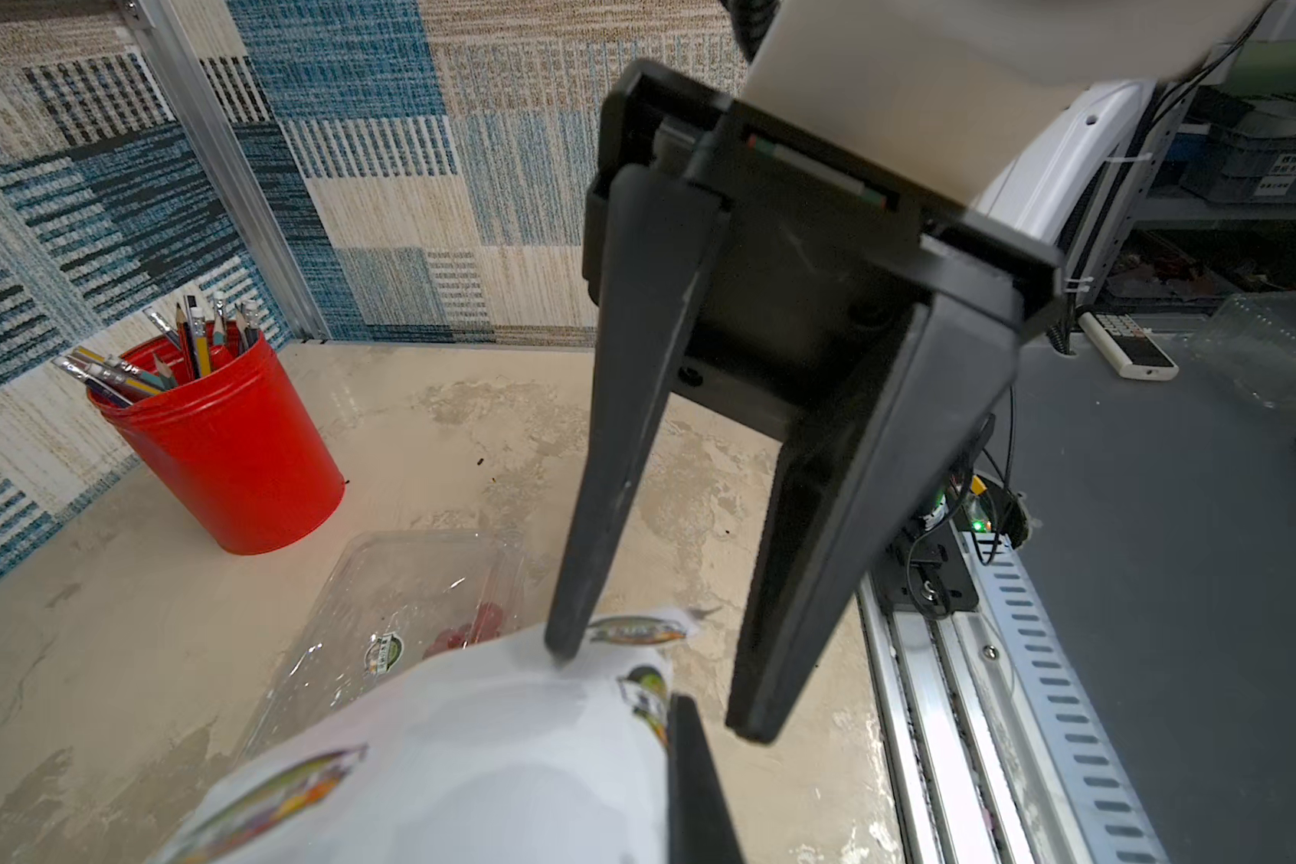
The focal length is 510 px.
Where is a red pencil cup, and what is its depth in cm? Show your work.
Pixel: (225, 436)
Edge pixels: (186, 382), (277, 548)
Span in pixels = √((277 - 186)² + (548 - 382)²) = 189 px
Actual span ≈ 15.0 cm
Distance = focal length × actual span / span in pixels = 510 × 15.0 / 189 = 40.5 cm
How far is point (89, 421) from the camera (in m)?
0.52
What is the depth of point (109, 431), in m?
0.54
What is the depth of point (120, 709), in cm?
34.8
